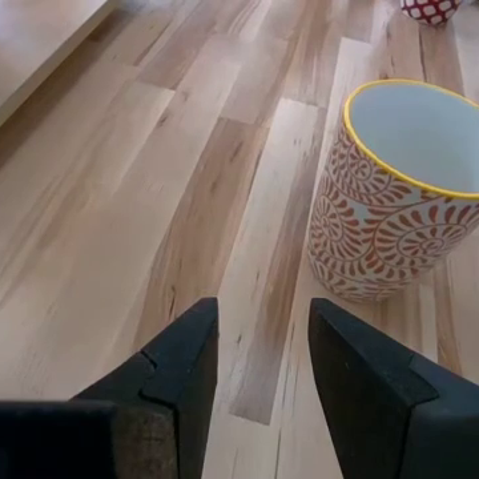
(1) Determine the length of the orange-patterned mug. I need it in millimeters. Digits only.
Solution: 119
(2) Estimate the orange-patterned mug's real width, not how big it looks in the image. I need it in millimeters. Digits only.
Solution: 83
